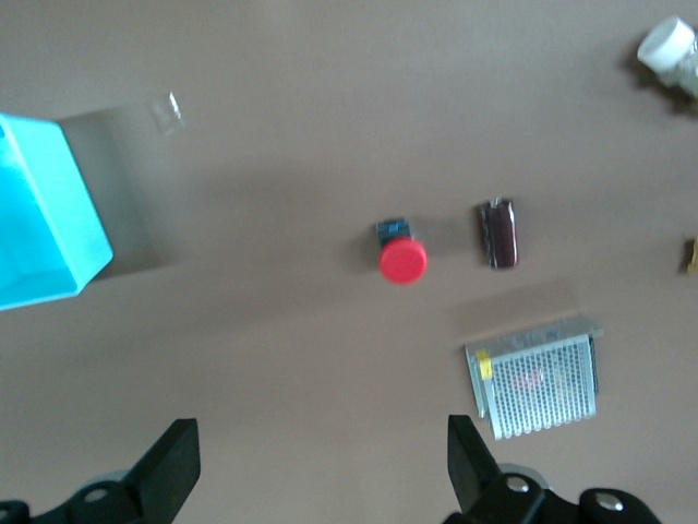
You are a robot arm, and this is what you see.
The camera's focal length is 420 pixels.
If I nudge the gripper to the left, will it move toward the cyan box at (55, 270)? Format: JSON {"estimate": true}
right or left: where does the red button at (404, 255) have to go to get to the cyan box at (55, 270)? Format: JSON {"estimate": "left"}
